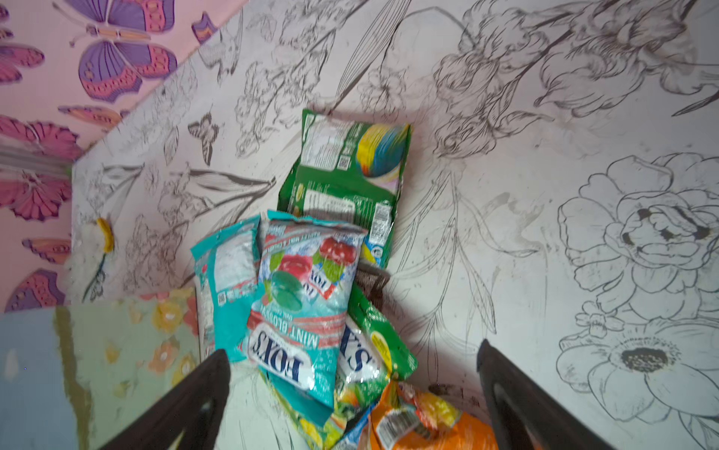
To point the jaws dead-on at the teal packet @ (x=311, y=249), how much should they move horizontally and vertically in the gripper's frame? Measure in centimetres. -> Left by 3.6 centimetres, down by 4.2 centimetres
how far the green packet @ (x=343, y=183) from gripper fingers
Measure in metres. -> 0.174 metres
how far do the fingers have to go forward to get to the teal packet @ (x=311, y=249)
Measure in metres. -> 0.138 metres
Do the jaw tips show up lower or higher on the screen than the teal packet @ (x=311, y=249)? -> Lower
